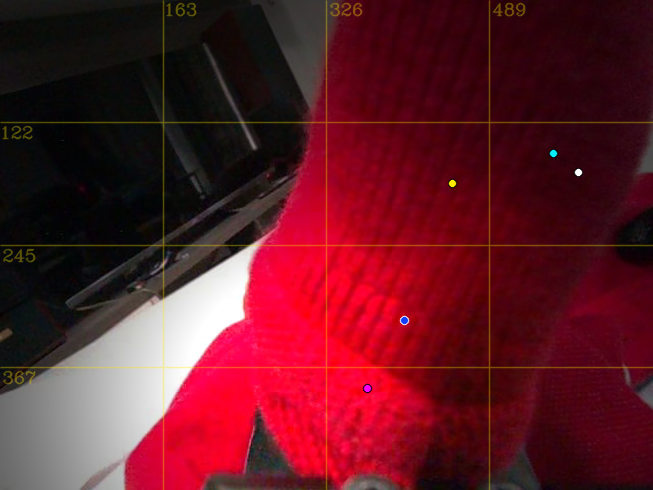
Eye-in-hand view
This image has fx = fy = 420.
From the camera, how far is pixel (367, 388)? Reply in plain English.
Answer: Somewhere near 0.079 m.
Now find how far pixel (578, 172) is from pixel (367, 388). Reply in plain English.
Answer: Somewhere around 0.057 m.
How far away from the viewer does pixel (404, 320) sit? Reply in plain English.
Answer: That's 0.078 m.
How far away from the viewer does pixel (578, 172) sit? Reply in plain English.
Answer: Close to 0.077 m.
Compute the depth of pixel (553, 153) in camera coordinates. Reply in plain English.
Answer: Approximately 0.074 m.
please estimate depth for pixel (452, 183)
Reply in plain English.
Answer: 0.076 m from the camera.
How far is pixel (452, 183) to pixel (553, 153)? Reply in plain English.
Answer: That's roughly 0.019 m.
